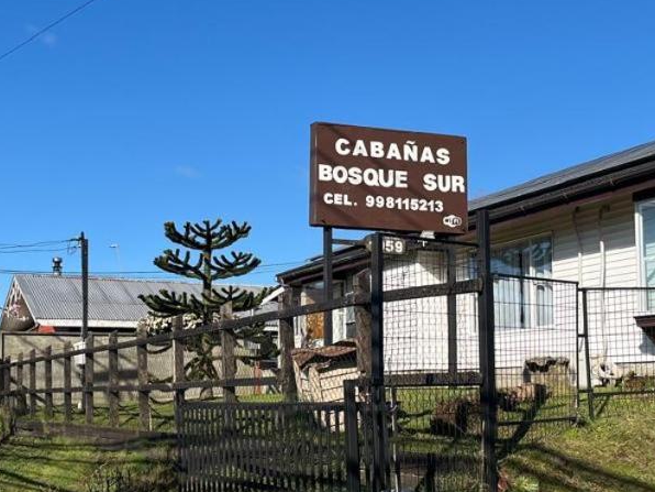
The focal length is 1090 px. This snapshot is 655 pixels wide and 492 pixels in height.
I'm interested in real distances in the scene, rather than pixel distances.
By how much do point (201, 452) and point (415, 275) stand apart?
1235cm

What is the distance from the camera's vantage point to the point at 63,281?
57.1 meters

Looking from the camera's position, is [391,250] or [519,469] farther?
[391,250]

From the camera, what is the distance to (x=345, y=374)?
13.3m

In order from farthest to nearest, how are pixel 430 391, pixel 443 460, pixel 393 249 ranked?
pixel 393 249 → pixel 430 391 → pixel 443 460

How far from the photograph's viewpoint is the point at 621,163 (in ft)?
55.5

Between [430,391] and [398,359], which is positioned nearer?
[430,391]

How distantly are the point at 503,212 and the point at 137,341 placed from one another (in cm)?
662

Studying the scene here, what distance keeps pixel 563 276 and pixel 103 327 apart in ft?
123

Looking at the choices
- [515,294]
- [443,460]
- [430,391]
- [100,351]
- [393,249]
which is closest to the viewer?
[443,460]

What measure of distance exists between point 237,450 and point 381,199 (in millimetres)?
5293

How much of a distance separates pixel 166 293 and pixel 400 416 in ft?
55.8

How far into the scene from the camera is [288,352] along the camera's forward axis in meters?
11.0

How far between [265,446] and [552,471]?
220 centimetres

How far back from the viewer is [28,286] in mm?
54942

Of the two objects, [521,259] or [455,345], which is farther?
[521,259]

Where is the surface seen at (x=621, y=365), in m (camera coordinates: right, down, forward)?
(3.95, 1.61, 14.66)

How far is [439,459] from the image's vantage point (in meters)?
7.39

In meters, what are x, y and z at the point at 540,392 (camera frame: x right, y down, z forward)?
(1.92, 1.33, 9.84)

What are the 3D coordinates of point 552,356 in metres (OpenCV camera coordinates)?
(2.34, 1.15, 11.36)

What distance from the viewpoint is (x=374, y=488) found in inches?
254

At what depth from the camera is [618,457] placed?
8.67m

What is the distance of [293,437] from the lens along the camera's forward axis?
290 inches
